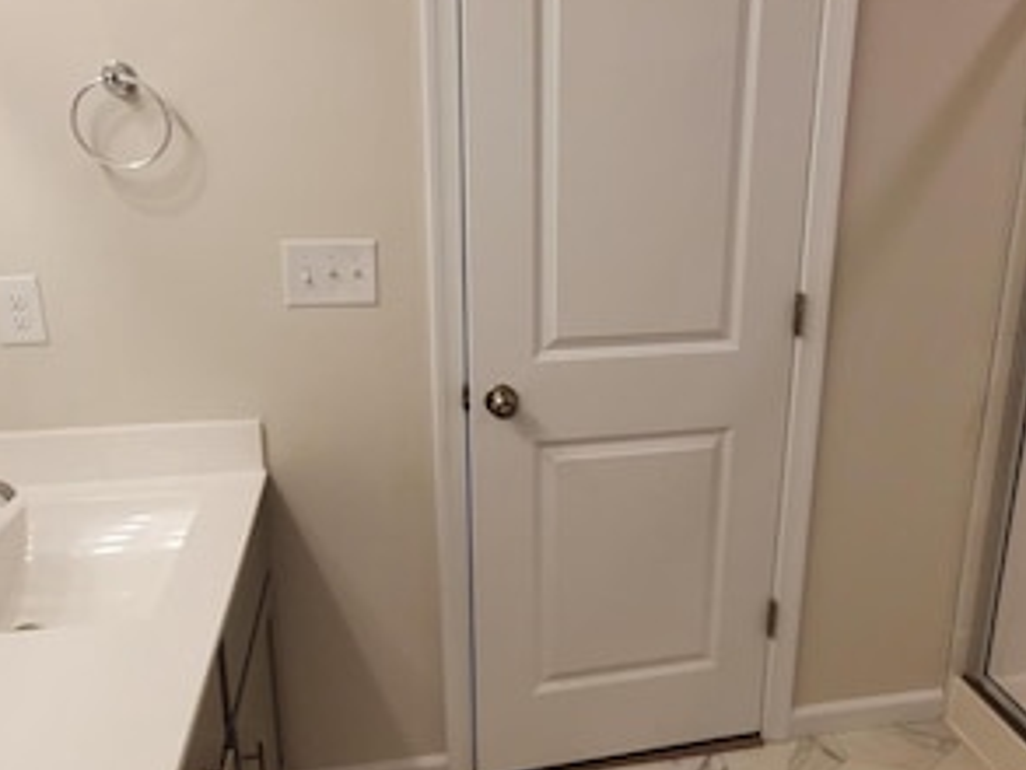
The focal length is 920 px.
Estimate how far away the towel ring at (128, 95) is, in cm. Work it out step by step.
Opposite edges: (82, 85), (161, 160)
Real size ≈ 18.3 cm
Size in the image = √((161 − 82)² + (160 − 85)²) = 109 px
Depth = focal length × real size / size in the image = 920 × 18.3 / 109 = 154.5 cm
